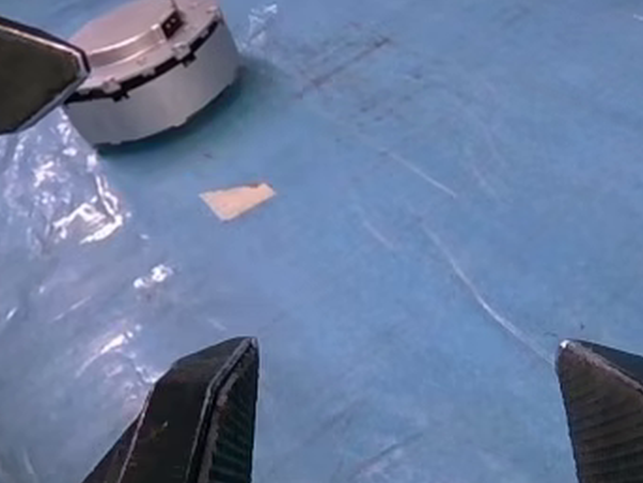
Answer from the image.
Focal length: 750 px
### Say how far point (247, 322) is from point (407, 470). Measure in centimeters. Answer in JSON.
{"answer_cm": 8.2}

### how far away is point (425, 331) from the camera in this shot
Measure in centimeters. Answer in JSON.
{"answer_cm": 21.8}

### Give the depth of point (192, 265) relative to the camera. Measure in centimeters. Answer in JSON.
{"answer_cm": 27.7}

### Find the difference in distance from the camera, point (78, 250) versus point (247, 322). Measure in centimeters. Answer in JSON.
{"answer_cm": 6.5}

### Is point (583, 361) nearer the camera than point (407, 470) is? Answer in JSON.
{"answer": true}

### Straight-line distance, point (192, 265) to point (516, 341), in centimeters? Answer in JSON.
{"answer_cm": 12.6}

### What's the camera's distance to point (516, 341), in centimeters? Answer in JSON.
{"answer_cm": 20.5}

